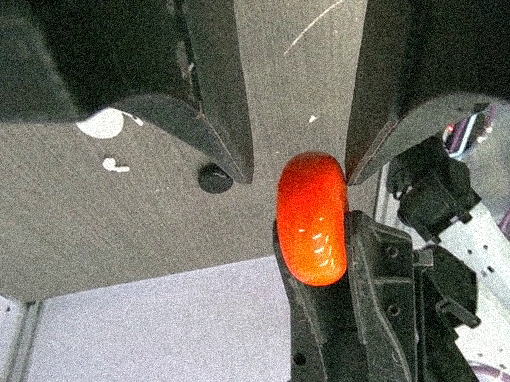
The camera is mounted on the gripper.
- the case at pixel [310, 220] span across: 2cm
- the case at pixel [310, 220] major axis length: 5cm
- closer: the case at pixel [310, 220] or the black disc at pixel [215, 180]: the case
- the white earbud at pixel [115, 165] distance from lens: 48cm
